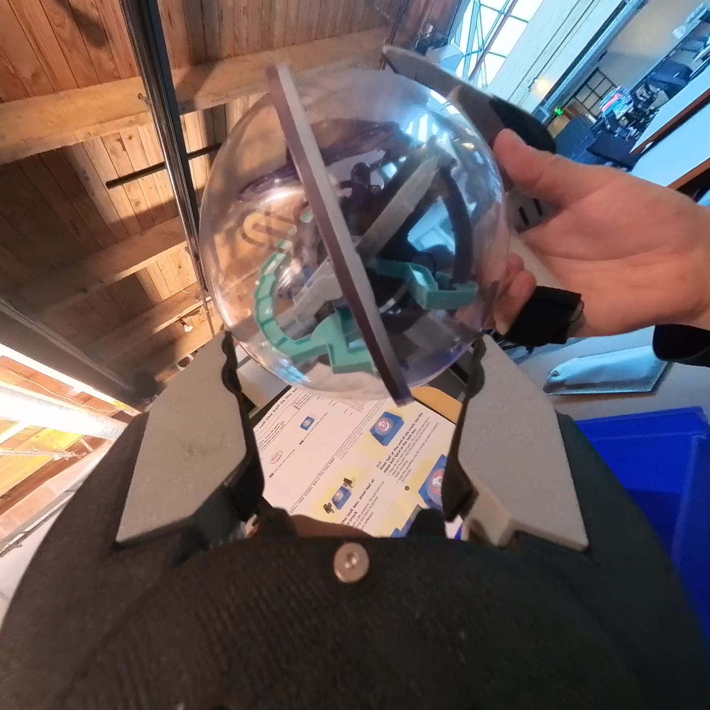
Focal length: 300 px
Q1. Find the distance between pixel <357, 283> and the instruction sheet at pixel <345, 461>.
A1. 45.1 cm

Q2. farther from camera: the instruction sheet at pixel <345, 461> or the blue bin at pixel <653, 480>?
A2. the instruction sheet

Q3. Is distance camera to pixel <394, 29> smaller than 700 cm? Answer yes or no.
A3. yes

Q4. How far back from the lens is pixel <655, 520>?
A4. 31.7 cm

